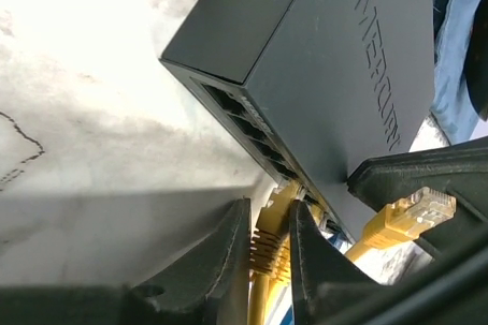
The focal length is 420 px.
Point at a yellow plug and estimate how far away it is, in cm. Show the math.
Location: (401, 221)
Edge pixels: (389, 203), (407, 240)
Apparent size = √((407 − 389)² + (240 − 203)²) = 41 px
True size ≈ 1.4 cm
Depth = focal length × true size ÷ apparent size = 420 × 1.4 ÷ 41 = 14.3 cm
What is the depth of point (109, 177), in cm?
9.7
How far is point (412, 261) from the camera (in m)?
0.60
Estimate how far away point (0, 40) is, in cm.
6.8
